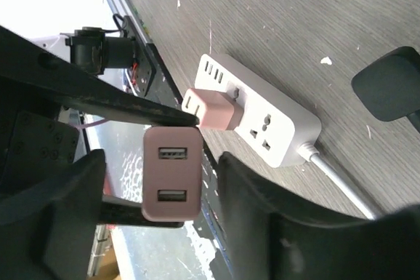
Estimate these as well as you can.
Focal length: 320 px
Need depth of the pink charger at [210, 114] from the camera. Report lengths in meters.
0.285 meters

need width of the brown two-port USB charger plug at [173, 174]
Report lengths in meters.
0.025 meters

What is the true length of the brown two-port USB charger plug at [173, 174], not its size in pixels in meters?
0.040 meters

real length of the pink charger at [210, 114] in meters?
0.059 meters

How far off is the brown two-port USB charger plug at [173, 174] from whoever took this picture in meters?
0.132 meters

